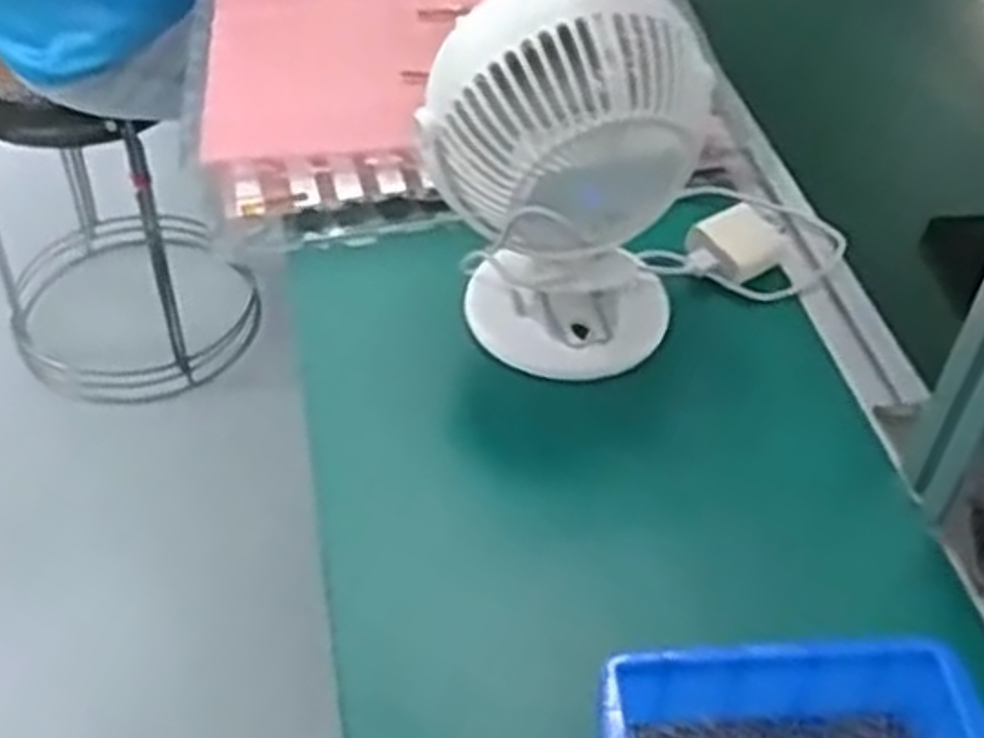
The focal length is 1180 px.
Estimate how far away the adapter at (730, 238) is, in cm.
71.2
